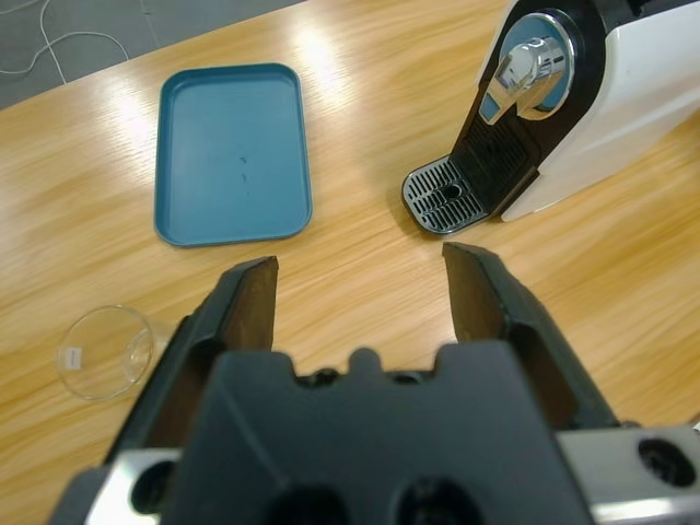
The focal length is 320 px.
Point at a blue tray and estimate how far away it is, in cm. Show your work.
Location: (232, 164)
Endpoints: (156, 161), (306, 148)
Span in pixels = sqrt((306 - 156)^2 + (161 - 148)^2) = 151 px
Physical span ≈ 17.0 cm
Depth = focal length * physical span / span in pixels = 320 * 17.0 / 151 = 36.0 cm
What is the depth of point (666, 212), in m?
0.38
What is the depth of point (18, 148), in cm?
37.6
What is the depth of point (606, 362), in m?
0.33
